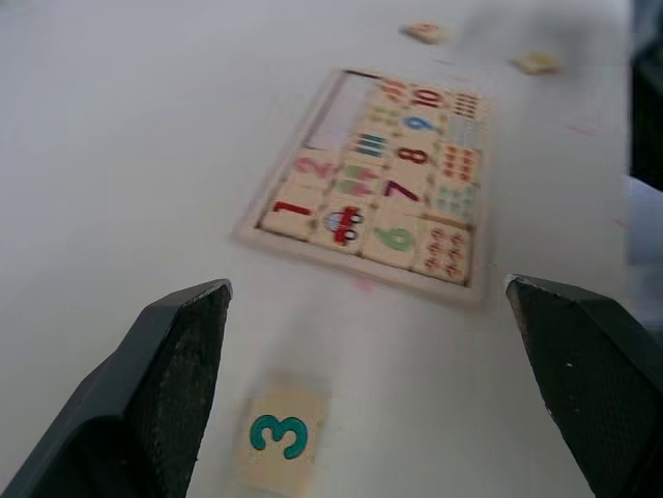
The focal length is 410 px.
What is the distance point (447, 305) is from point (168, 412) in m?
0.15

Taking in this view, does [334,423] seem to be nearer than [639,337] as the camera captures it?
No

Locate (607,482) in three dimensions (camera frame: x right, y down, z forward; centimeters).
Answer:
(4.6, 3.9, 6.6)

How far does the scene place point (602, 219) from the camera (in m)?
0.24

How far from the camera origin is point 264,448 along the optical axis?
14.8cm

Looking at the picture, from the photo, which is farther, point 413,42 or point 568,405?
point 413,42

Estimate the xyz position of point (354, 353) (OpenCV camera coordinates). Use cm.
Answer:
(1.0, 4.5, 17.6)

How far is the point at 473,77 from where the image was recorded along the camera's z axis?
0.34 metres

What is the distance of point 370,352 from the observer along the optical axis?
0.18m

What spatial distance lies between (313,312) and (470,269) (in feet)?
0.28

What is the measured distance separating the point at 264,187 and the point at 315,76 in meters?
0.14

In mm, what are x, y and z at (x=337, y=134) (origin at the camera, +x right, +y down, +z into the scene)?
(4, -75, 269)

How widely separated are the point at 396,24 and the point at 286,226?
11.35 inches

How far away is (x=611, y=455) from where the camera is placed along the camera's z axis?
0.07 m

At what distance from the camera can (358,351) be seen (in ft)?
0.58

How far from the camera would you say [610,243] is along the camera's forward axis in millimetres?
231

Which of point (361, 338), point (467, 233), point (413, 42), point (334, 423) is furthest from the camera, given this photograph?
point (413, 42)

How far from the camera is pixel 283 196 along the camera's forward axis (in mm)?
227

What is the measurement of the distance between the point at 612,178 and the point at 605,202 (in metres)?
0.03

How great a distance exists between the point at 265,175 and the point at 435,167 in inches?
4.12

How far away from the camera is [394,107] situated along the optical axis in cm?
29.4

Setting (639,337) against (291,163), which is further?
(291,163)

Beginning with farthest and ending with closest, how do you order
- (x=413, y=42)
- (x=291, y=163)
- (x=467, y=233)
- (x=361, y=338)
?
(x=413, y=42) > (x=291, y=163) > (x=467, y=233) > (x=361, y=338)
